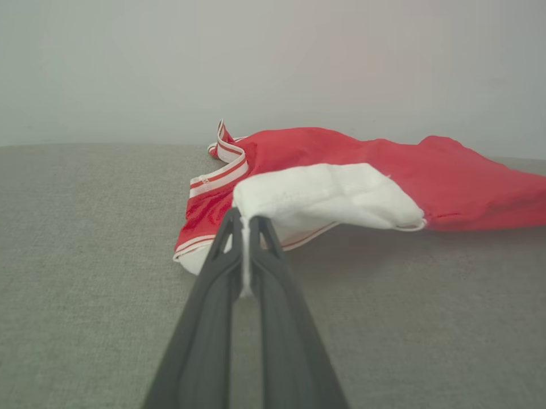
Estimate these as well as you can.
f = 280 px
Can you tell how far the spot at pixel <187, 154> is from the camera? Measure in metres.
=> Approx. 0.347 metres
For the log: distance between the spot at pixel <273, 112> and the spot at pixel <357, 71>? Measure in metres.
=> Approx. 0.169 metres
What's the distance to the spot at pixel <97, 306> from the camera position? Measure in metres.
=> Approx. 0.181 metres
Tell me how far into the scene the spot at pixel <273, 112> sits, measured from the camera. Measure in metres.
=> Approx. 0.533 metres
